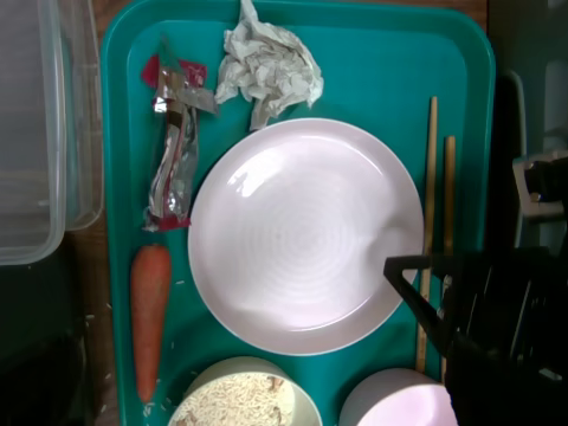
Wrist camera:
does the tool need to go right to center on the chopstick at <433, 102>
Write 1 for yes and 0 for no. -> 1
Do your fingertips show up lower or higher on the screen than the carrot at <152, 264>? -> lower
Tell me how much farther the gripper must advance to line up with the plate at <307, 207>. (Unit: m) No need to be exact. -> 0.21 m
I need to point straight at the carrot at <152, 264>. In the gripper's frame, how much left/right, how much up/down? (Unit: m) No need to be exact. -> left by 0.08 m, down by 0.08 m
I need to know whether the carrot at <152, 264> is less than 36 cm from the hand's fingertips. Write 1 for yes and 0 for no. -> 1
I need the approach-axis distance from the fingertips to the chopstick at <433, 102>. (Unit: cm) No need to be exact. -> 25 cm
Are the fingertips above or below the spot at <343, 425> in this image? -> above
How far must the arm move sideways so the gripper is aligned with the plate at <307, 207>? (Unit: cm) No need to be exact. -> right by 3 cm
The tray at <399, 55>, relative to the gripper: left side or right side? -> right
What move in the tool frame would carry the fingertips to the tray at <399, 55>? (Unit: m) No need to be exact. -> right by 0.11 m, up by 0.05 m, forward by 0.26 m
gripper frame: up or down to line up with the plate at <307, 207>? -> down
